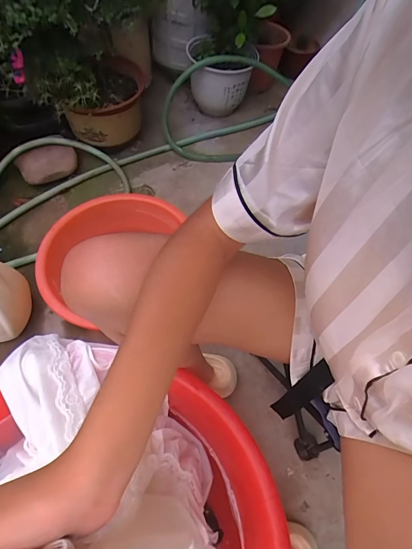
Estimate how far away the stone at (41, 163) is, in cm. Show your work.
Edge pixels: (19, 171), (77, 154)
Actual size ≈ 18.2 cm
Size in the image = √((77 − 19)² + (171 − 154)²) = 60 px
Focal length ≈ 330 px
Distance from the camera = focal length × actual size / size in the image = 330 × 18.2 / 60 = 100.1 cm
